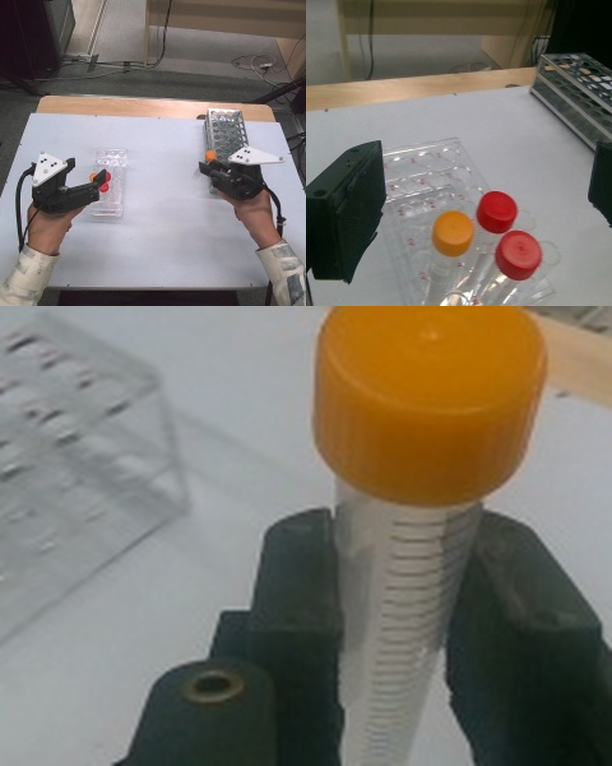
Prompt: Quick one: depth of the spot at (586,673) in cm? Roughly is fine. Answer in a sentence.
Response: It's about 8 cm away.

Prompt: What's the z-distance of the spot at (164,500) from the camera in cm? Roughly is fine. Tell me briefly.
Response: Estimated at 34 cm.

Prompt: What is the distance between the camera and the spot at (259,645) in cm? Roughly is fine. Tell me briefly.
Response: Roughly 8 cm.

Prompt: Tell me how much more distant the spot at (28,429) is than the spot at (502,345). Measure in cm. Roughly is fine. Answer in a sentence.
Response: The spot at (28,429) is farther by 21 cm.

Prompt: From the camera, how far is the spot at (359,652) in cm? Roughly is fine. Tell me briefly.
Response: 9 cm, roughly.

